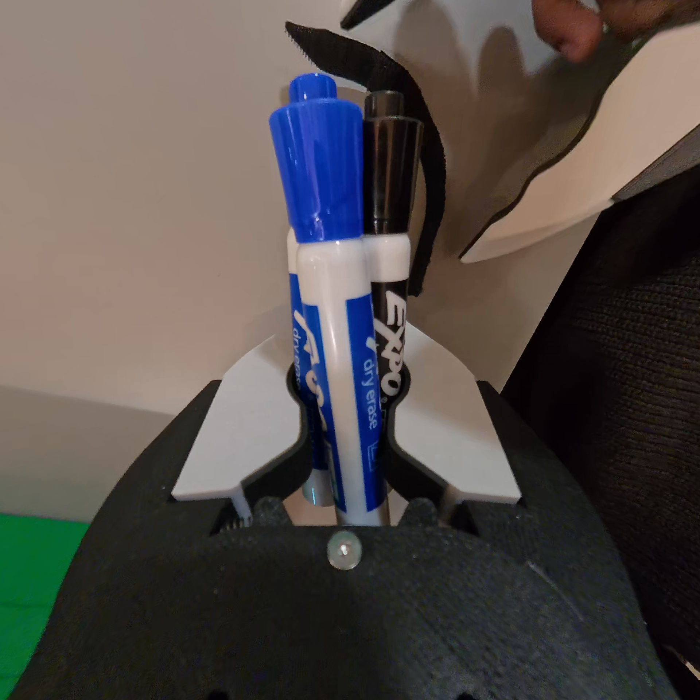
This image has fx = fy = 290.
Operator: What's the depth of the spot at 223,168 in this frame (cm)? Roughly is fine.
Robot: Close to 14 cm.
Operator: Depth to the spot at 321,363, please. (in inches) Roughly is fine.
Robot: Roughly 3 in from the viewpoint.
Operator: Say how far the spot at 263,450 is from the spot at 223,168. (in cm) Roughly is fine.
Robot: ~14 cm
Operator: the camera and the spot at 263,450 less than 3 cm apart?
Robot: no
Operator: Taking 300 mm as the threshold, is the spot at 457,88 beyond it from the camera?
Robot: no
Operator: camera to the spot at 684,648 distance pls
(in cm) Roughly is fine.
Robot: Looks like 17 cm.
